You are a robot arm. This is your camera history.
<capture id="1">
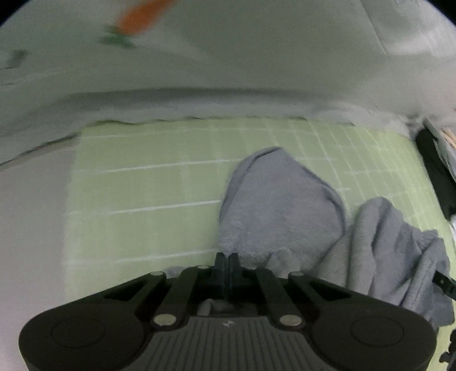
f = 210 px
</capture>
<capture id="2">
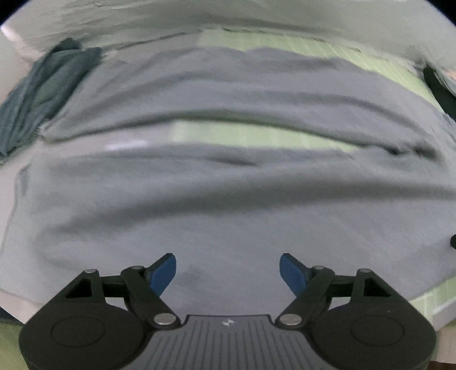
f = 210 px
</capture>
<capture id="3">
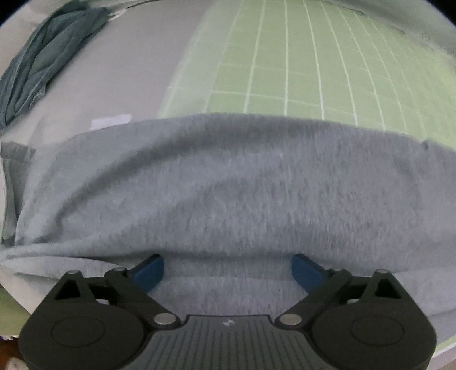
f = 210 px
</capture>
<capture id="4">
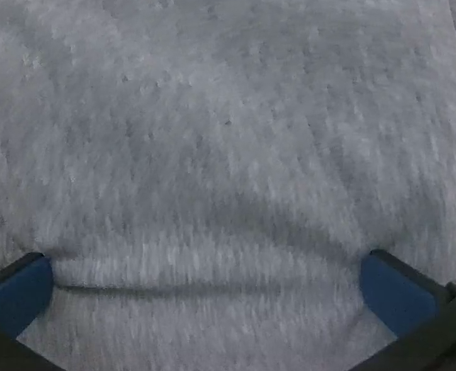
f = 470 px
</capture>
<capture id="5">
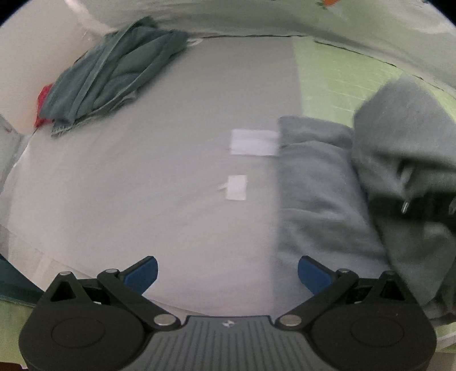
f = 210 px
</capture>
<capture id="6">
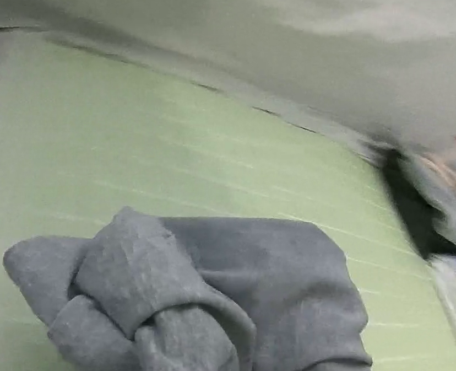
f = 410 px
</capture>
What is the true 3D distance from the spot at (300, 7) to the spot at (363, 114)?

about 0.289 m

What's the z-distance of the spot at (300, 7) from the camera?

about 0.553 m

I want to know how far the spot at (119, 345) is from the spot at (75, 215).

about 0.206 m

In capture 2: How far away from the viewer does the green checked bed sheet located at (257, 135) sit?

about 0.251 m

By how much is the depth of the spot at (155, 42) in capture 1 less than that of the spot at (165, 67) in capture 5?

0.225 m

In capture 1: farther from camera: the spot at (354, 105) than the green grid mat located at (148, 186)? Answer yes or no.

yes

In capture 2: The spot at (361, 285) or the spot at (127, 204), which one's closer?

the spot at (361, 285)

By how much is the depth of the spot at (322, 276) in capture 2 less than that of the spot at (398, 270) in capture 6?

0.502 m

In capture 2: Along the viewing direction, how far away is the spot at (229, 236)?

about 0.202 m

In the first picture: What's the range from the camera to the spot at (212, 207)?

about 0.188 m

